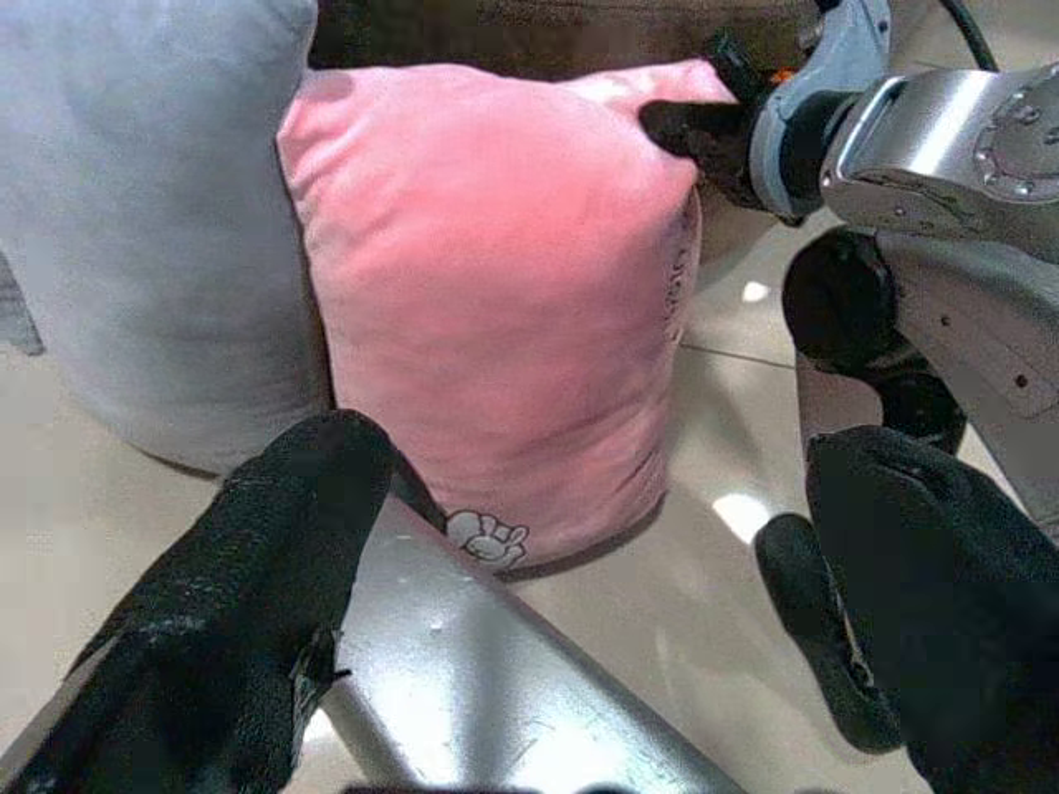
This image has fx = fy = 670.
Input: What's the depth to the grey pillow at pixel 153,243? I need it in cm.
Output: 36 cm
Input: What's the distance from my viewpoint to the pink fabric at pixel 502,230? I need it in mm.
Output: 363 mm
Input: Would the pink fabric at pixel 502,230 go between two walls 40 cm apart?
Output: yes
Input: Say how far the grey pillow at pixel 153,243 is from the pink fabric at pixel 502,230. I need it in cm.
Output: 19 cm
